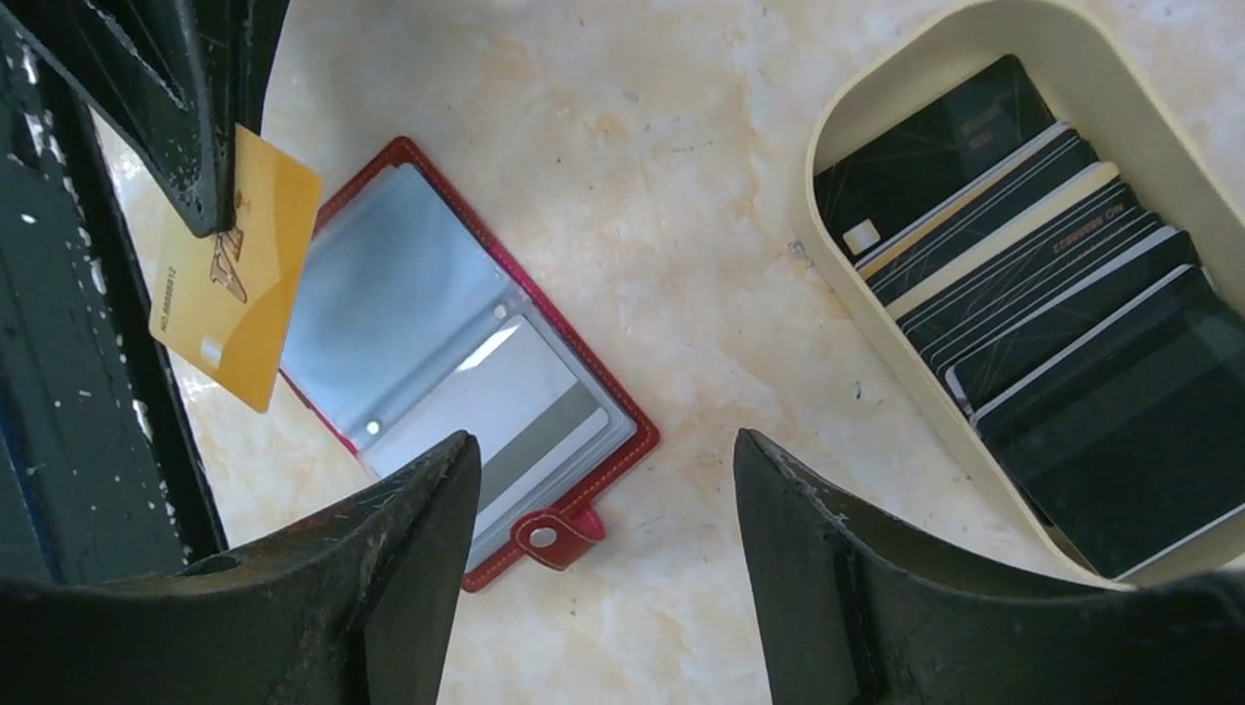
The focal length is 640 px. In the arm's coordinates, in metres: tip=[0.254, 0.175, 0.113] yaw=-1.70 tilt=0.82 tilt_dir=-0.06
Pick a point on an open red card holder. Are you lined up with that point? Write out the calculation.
Open red card holder: pixel (467, 392)
Going straight down, the gripper lands at: (630, 397)
Gap right in the picture ~ -0.062 m
Gap up in the picture ~ 0.002 m
Picture right, in the arm's axes = (cos(yaw), sin(yaw)) = (cos(-1.70), sin(-1.70)) = (-0.129, -0.992)
Picture up, in the arm's axes = (-sin(yaw), cos(yaw)) = (0.992, -0.129)
Move = gap right * picture right + gap up * picture up = -0.062 * (-0.129, -0.992) + 0.002 * (0.992, -0.129) = (0.010, 0.061) m
Target = tip + move = (0.254, 0.175) + (0.010, 0.061) = (0.264, 0.236) m
Length of the move = sqrt(0.010**2 + 0.061**2) = 0.062 m
Lined up (within 0.02 m)? 0.062 >= 0.02, so no
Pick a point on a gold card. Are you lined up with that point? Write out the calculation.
Gold card: pixel (240, 287)
Going straight down, the gripper lands at: (630, 397)
Gap right in the picture ~ -0.116 m
Gap up in the picture ~ 0.039 m
Picture right, in the arm's axes = (cos(yaw), sin(yaw)) = (cos(-1.70), sin(-1.70)) = (-0.129, -0.992)
Picture up, in the arm's axes = (-sin(yaw), cos(yaw)) = (0.992, -0.129)
Move = gap right * picture right + gap up * picture up = -0.116 * (-0.129, -0.992) + 0.039 * (0.992, -0.129) = (0.054, 0.110) m
Target = tip + move = (0.254, 0.175) + (0.054, 0.110) = (0.308, 0.285) m
Length of the move = sqrt(0.054**2 + 0.110**2) = 0.123 m
Lined up (within 0.02 m)? 0.123 >= 0.02, so no
